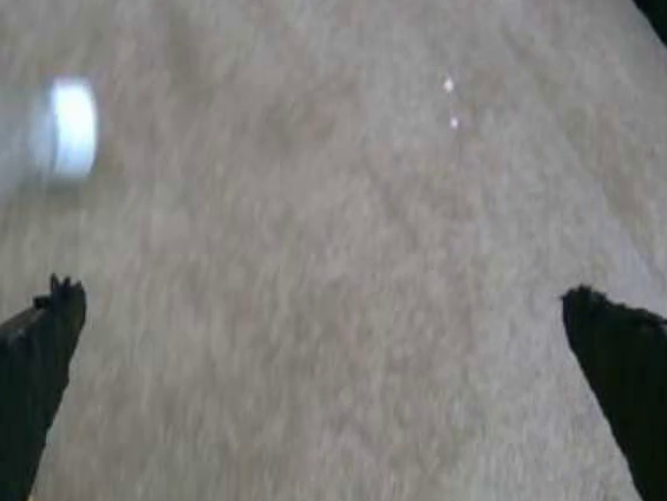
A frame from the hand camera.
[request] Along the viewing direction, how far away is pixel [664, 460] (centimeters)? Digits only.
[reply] 10
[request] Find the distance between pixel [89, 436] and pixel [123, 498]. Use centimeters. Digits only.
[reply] 2
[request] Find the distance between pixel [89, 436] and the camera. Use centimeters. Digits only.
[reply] 22
